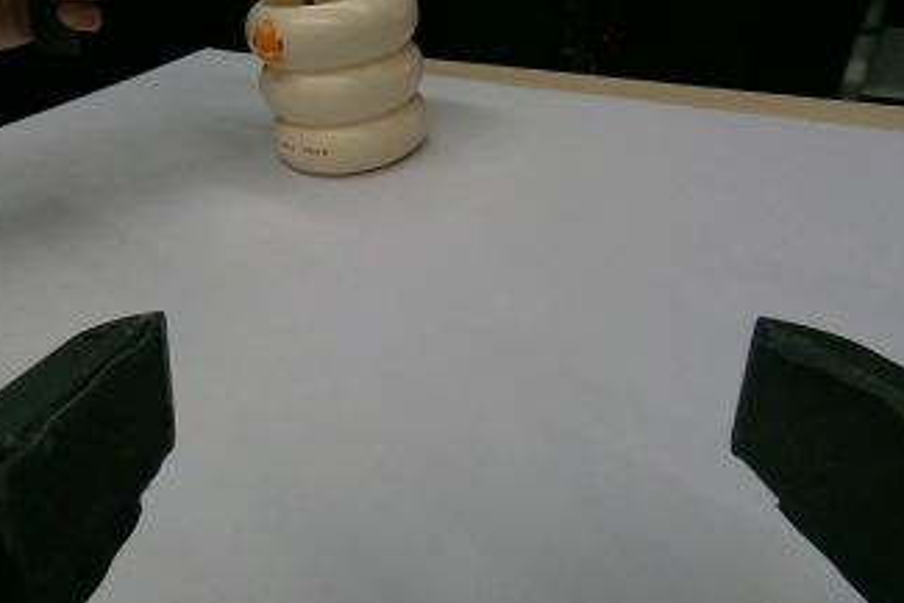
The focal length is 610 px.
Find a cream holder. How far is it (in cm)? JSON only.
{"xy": [337, 48], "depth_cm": 32.8}
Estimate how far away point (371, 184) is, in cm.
36.3
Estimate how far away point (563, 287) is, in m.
0.261
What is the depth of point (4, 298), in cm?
32.0
